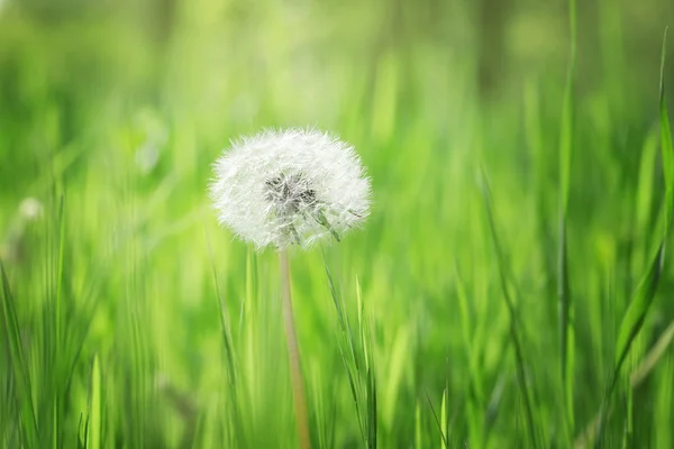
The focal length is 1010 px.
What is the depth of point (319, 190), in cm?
28.4
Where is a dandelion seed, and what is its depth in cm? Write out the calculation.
Location: (290, 188)
Endpoints: (210, 189), (370, 188)
Apparent size = √((370 - 210)² + (189 - 188)²) = 160 px
Real size ≈ 4.5 cm
Distance = focal length · real size / apparent size = 1010 · 4.5 / 160 = 28.4 cm
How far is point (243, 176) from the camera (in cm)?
29.4
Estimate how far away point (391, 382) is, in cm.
34.2
